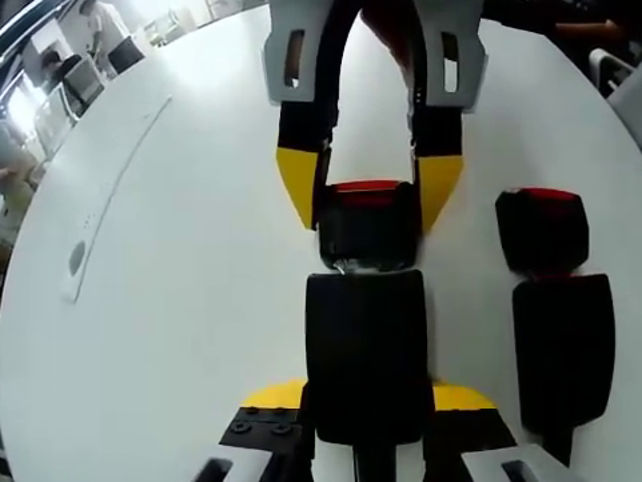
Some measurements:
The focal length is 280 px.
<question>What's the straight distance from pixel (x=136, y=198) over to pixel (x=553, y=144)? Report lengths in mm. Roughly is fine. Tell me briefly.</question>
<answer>Close to 358 millimetres.</answer>
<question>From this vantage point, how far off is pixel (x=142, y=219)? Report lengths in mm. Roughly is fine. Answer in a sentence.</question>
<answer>It's about 208 millimetres away.</answer>
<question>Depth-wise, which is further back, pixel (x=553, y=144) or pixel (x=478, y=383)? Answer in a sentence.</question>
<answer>The more distant is pixel (x=553, y=144).</answer>
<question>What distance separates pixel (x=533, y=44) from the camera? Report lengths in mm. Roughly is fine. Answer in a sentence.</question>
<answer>It's 227 millimetres away.</answer>
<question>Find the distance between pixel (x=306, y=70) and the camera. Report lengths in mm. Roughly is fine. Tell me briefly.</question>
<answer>Roughly 112 millimetres.</answer>
